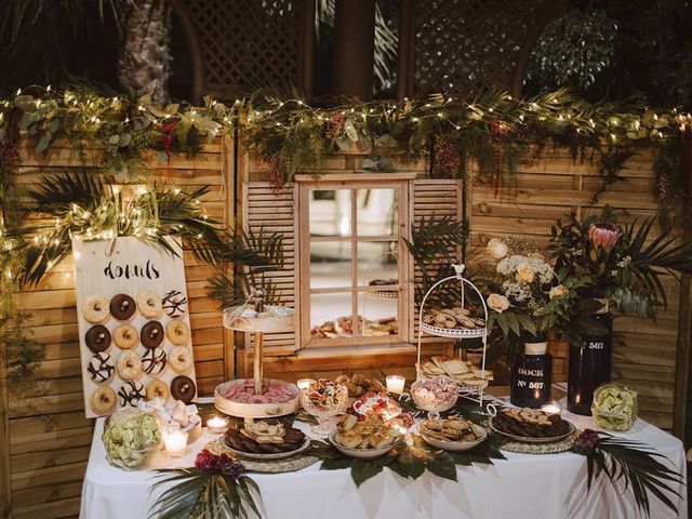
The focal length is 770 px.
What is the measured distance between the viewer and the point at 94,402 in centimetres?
380

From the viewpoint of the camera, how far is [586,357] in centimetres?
405

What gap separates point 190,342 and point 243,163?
1.05m

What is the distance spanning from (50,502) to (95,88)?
90.0 inches

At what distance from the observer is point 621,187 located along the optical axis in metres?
4.77

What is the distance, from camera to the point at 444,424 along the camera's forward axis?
3594 mm

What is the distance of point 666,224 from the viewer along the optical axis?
4773mm

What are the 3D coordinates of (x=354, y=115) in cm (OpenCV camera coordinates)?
(5, -81, 431)

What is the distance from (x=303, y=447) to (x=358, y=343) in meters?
1.31

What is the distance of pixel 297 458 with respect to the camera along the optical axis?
337cm

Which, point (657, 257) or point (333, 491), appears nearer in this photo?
point (333, 491)

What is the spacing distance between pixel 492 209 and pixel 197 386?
2.07 m

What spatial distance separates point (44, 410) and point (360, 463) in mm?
1893

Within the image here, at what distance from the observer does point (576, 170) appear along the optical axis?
4.73 metres

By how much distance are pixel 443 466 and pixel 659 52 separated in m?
4.96

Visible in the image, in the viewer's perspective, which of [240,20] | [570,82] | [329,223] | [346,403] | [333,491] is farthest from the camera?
[329,223]

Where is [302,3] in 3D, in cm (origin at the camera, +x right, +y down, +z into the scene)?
(-26, -151, 455)

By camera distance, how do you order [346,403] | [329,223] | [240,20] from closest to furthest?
[346,403] → [240,20] → [329,223]

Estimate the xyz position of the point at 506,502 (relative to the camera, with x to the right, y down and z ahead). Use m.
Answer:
(0.73, 1.10, 3.50)

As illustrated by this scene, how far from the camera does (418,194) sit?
4.56 meters

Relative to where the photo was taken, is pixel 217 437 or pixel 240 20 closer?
pixel 217 437

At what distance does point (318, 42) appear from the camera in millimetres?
7555

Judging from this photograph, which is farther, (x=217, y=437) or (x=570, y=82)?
(x=570, y=82)
